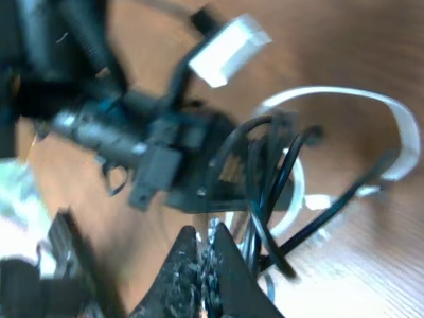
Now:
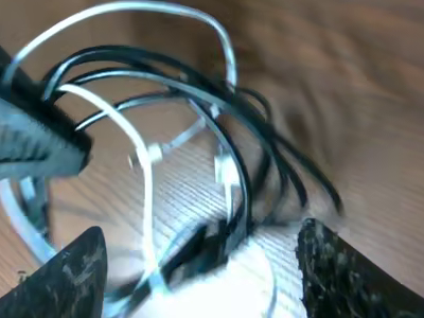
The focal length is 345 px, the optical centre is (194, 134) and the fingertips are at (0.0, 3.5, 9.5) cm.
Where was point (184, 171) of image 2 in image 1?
[344, 247]
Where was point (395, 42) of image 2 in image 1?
out of view
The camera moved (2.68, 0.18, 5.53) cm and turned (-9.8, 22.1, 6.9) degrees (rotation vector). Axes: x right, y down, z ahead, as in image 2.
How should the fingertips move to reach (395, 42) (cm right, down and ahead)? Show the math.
Match in image 1: out of view, so can't triangulate
Depth ≈ 22.2 cm
Right of the camera ≈ 13.1 cm
Down from the camera ≈ -5.9 cm
From the fingertips = (right, down, depth) - fingertips = (13.1, -5.9, 22.2) - (0.0, 3.5, 9.5) = (13.1, -9.4, 12.7) cm
Between the fingers? no
